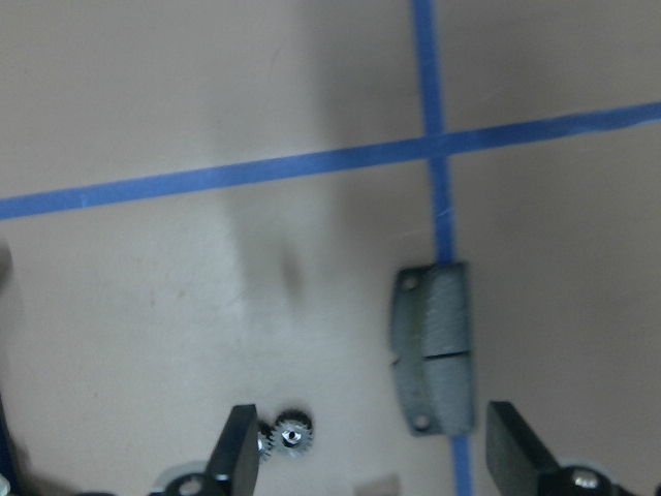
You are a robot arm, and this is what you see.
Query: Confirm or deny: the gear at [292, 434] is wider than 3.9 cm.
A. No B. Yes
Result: A
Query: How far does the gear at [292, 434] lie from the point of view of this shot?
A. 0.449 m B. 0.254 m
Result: B
